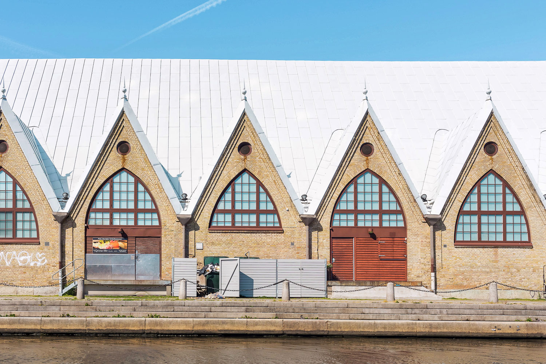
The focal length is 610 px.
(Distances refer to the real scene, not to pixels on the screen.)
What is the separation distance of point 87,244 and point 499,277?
69.1 ft

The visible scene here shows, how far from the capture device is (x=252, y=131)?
3181 cm

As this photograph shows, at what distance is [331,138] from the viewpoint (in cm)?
3541

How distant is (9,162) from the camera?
3102 centimetres

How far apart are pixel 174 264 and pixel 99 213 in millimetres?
5274

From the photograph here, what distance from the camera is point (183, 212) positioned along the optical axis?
102 feet

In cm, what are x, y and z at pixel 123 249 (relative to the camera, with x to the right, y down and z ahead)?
(-760, 342, 3136)

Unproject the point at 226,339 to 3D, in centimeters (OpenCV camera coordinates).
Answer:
(-174, 590, 2305)

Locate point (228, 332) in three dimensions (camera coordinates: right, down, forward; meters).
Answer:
(-1.69, 5.72, 23.31)

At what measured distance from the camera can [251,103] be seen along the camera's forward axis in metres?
37.4

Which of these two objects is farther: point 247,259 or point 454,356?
point 247,259

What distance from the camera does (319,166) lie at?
33781mm

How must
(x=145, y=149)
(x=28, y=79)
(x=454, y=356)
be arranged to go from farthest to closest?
(x=28, y=79)
(x=145, y=149)
(x=454, y=356)

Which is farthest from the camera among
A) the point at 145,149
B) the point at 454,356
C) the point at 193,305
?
the point at 145,149

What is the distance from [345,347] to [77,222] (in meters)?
15.9

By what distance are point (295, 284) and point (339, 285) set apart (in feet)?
7.14

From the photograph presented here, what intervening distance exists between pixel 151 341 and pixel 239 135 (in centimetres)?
1278

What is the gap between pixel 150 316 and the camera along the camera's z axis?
23.9 metres

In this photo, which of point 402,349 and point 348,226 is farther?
point 348,226

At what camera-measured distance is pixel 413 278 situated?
31672 mm

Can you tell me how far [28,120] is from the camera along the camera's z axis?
3522 centimetres

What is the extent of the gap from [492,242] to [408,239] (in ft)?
14.1

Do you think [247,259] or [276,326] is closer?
[276,326]
